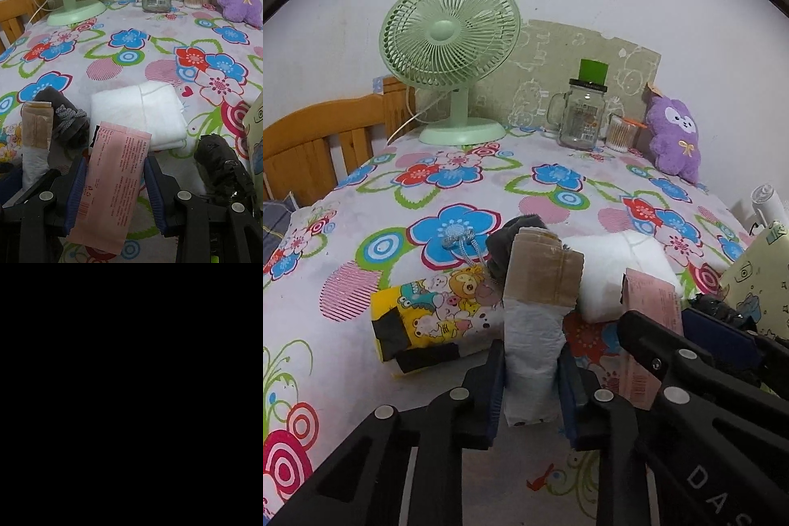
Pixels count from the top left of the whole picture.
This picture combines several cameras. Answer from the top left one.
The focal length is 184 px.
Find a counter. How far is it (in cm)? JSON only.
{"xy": [122, 66], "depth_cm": 25.9}
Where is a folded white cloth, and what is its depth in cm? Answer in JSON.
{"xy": [146, 113], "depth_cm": 16.5}
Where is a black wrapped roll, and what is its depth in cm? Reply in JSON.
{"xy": [220, 164], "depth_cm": 11.2}
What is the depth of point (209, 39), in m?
0.29
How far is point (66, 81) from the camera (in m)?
0.26
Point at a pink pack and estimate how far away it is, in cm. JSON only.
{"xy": [116, 173], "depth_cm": 11.8}
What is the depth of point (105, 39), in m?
0.33
